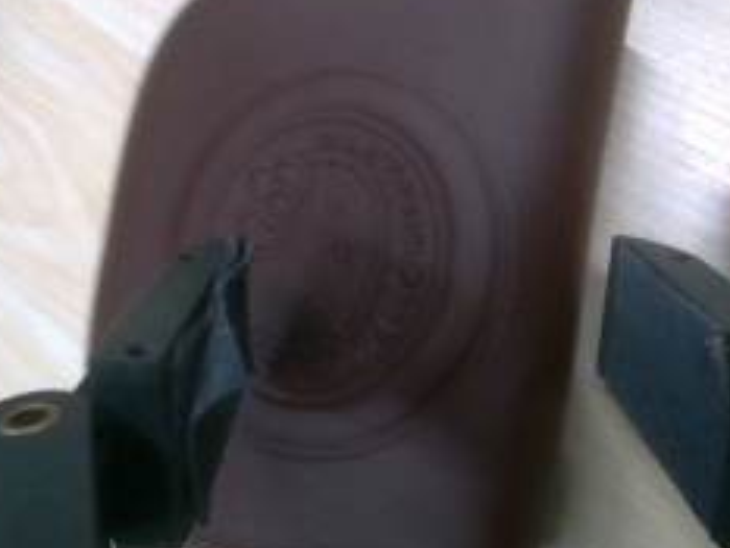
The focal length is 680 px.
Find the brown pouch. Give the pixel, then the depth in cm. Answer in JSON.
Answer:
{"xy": [361, 252], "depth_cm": 10.9}

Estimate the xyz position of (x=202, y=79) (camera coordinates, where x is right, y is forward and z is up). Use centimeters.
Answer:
(-3.0, 12.5, 3.6)

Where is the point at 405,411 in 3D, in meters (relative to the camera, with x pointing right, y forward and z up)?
(0.006, 0.106, -0.021)

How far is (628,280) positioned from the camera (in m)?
0.086

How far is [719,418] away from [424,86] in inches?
2.52

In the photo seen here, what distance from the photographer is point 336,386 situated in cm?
11.0

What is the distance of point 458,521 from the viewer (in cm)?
10.4

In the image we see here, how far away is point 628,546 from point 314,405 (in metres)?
0.055

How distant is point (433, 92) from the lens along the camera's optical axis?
4.17 inches

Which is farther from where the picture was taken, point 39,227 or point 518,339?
point 39,227

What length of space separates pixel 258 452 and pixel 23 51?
145 mm

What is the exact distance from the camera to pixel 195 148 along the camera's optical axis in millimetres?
124

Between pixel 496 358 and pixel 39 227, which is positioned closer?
pixel 496 358

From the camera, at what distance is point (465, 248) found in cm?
10.3

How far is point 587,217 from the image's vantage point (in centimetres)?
10.7

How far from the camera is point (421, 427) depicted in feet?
0.347

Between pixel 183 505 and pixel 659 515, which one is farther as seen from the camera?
pixel 659 515

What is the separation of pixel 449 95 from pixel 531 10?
1.8 centimetres
